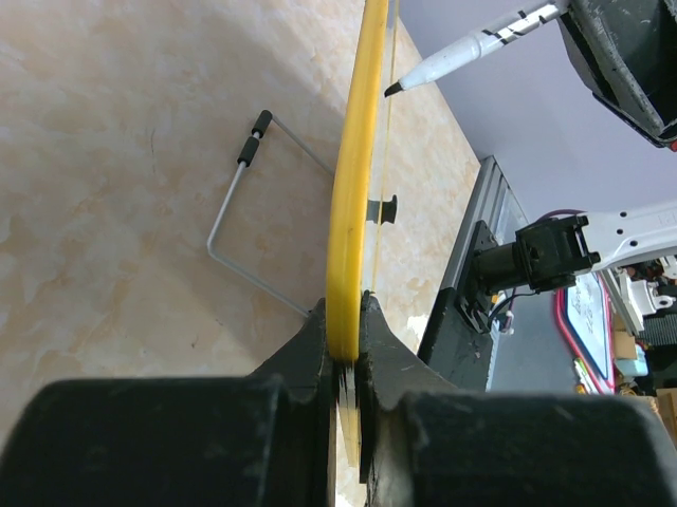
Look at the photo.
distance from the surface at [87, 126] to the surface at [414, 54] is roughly 21.5 in
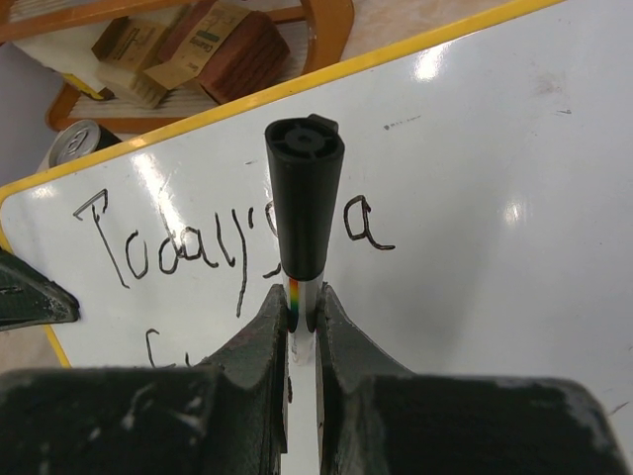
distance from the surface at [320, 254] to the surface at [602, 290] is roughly 5.3 in
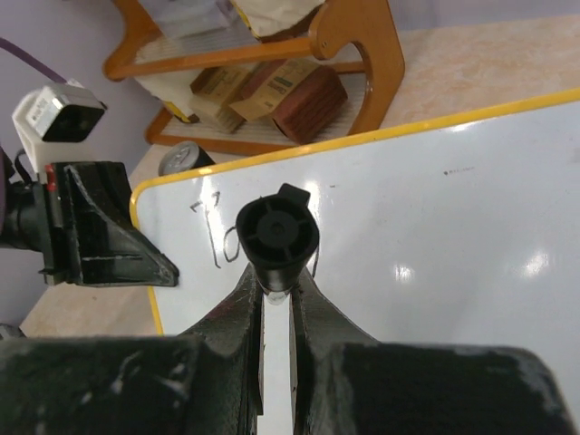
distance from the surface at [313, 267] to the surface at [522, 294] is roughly 4.6 in
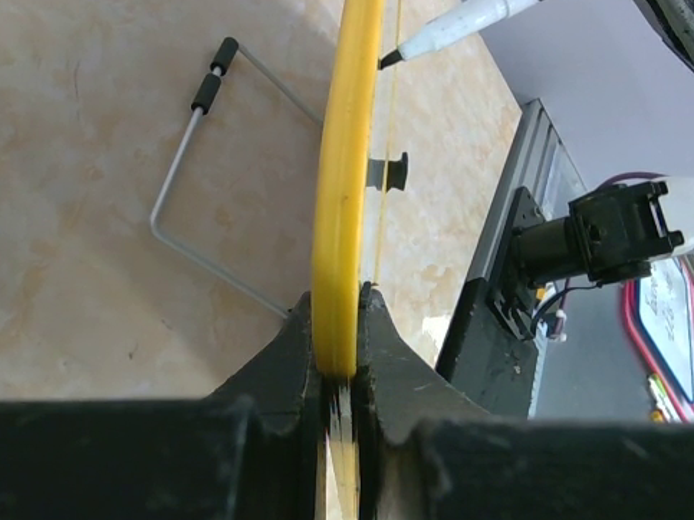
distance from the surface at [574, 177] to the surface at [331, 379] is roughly 32.3 in
